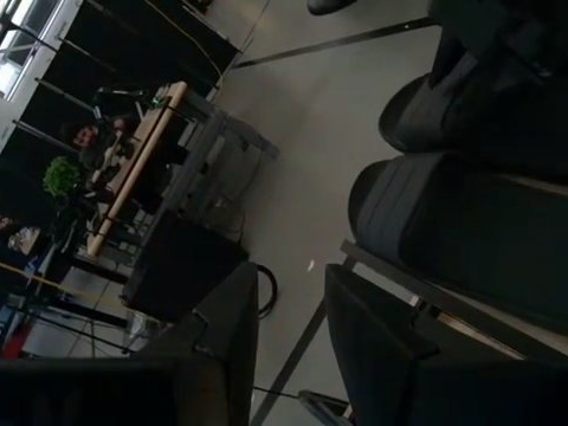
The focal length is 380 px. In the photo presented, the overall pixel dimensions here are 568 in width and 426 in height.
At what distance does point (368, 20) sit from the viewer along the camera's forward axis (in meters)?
2.515

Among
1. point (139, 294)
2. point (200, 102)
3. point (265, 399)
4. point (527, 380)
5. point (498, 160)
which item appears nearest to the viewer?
point (527, 380)

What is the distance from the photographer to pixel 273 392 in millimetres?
1732

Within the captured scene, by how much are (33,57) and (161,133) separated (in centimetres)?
207.7

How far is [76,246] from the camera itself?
2.570m

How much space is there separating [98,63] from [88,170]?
59.30 inches

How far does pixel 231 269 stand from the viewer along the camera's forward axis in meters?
2.341

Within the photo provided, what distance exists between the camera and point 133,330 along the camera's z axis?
2968 mm

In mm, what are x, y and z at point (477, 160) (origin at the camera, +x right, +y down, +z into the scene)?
(144, -39, 296)

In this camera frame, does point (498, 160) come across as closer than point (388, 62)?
Yes

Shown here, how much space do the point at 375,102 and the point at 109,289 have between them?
8.344 feet

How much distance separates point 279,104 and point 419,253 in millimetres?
2830

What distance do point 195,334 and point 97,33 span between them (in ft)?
13.787

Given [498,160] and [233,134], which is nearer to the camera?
[498,160]

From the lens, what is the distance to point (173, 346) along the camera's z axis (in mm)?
60

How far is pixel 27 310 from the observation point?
7.879 feet

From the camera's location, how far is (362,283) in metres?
0.092

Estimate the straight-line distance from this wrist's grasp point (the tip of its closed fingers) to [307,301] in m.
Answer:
1.773

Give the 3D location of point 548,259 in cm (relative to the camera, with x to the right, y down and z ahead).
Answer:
(15.2, 2.7, 23.0)

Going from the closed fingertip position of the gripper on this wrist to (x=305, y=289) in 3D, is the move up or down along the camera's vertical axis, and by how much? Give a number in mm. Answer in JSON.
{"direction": "down", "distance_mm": 352}

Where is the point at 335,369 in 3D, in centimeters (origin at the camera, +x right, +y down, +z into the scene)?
(20.5, 63.4, 155.6)

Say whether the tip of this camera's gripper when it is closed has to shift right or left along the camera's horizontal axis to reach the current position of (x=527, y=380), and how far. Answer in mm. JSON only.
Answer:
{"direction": "right", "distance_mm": 22}

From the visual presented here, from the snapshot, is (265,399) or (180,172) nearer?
(265,399)

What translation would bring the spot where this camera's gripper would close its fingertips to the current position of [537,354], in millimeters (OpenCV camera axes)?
(137, 58, 109)

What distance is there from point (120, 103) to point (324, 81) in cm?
166.5

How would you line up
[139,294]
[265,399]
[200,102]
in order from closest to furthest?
[265,399], [139,294], [200,102]

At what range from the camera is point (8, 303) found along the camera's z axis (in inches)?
93.32
